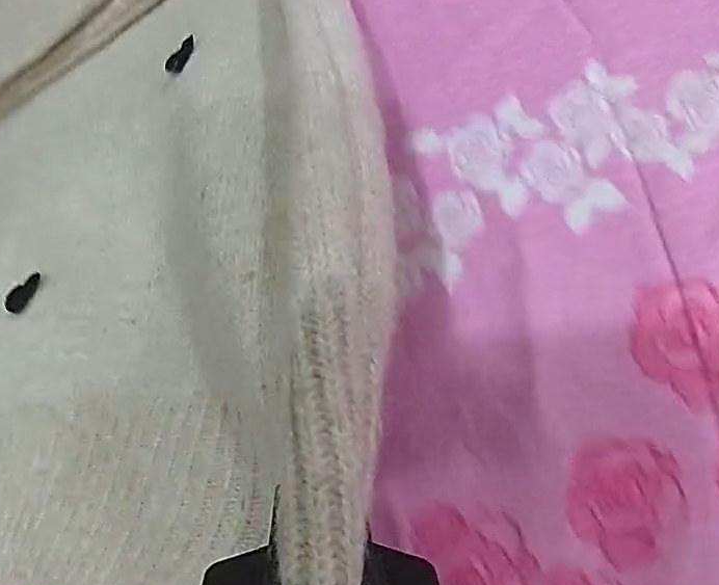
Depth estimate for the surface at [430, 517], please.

0.161 m.

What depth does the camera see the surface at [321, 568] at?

0.088 m.

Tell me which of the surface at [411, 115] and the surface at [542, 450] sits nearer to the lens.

The surface at [542, 450].

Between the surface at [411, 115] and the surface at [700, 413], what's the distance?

0.134 m.

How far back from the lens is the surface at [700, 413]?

0.143 m.

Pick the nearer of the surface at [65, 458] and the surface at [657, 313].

The surface at [657, 313].

